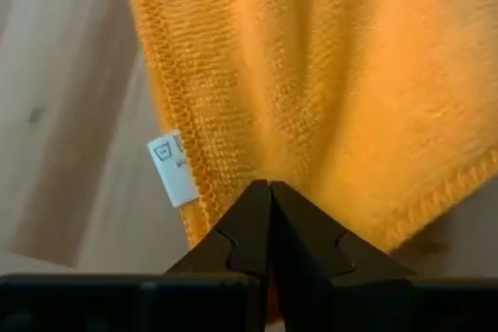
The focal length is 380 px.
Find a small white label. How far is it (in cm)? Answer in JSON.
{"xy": [170, 167], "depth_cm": 10.9}
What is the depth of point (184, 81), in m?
0.112
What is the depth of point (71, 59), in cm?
11.9
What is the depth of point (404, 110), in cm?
11.1
